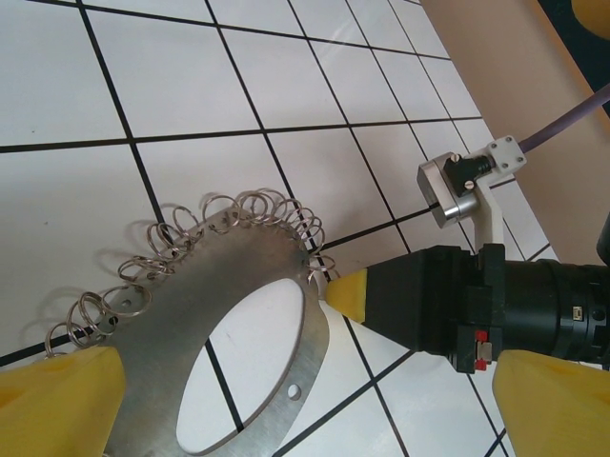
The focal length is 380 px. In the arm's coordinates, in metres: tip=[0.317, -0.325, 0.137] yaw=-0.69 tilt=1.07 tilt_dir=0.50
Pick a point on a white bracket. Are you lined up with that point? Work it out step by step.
White bracket: at (490, 221)
Where the gripper would land if lowered straight down: (163, 398)
Offset right in the image: about 0.143 m
Offset up in the image: about 0.096 m
Image right, in the arm's axes = (cos(yaw), sin(yaw)) = (cos(-0.69), sin(-0.69)) = (0.771, -0.637)
Image up, in the arm's axes = (-sin(yaw), cos(yaw)) = (0.637, 0.771)
Move = offset right * image right + offset up * image up = 0.143 * (0.771, -0.637) + 0.096 * (0.637, 0.771) = (0.171, -0.017) m
Goal = tip + move = (0.317, -0.325) + (0.171, -0.017) = (0.488, -0.342) m
Distance to move = sqrt(0.171^2 + (-0.017)^2) = 0.172 m
Lined up (within 0.02 m)? 0.172 >= 0.02, so no
